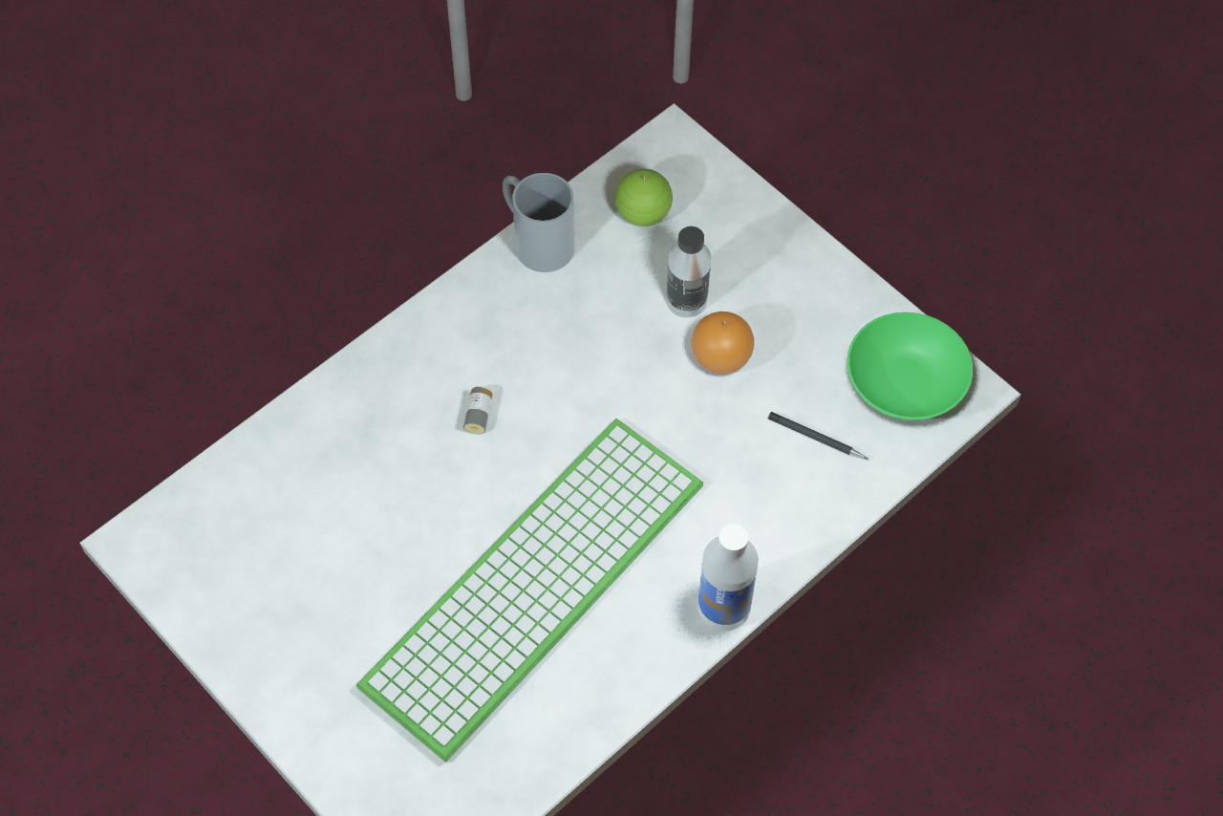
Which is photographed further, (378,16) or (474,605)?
(378,16)

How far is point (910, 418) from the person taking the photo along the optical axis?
2262mm

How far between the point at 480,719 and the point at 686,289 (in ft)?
1.859

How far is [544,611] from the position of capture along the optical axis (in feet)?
7.104

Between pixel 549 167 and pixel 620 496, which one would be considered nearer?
pixel 620 496

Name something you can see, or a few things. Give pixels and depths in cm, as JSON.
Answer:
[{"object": "mug", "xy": [542, 220], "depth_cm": 243.3}, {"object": "bottle", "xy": [727, 579], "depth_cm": 206.7}]

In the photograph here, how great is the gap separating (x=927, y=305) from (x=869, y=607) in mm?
553

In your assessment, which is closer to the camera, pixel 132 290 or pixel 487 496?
pixel 487 496

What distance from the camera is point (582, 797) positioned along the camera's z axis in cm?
280.7

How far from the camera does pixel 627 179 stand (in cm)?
240.6

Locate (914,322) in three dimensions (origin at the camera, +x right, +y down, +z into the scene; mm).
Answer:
(359, -101, 2339)

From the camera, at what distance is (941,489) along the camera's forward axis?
10.032 feet

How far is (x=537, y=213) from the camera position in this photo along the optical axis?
2419mm

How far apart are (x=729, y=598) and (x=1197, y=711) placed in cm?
109.1

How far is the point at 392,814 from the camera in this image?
206.7 cm

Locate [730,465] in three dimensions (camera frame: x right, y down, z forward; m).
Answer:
(0.137, 0.067, 2.277)

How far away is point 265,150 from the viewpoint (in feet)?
11.079

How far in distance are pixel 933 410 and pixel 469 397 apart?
0.539 metres
